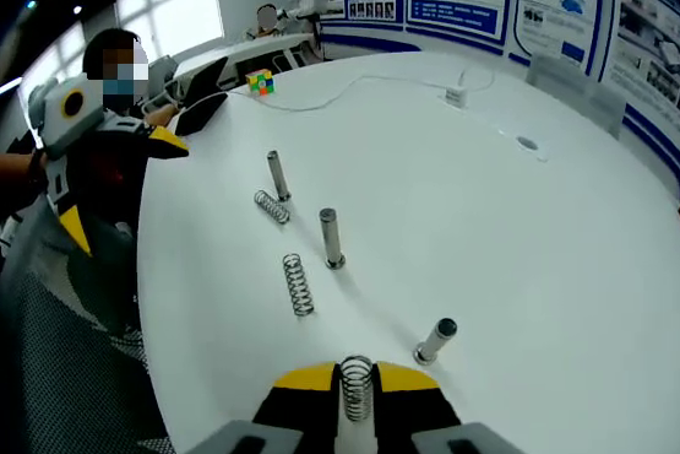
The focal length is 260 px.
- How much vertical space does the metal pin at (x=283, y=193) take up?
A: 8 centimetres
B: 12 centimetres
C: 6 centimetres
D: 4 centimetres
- C
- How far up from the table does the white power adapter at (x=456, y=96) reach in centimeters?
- 4 centimetres
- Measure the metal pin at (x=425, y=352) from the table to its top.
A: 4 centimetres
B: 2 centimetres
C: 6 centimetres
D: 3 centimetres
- C
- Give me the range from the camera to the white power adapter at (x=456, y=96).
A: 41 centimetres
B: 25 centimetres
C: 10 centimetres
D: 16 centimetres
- A
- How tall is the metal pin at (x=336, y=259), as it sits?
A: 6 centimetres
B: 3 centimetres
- A
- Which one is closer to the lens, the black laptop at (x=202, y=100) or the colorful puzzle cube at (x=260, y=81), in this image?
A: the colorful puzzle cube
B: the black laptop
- B
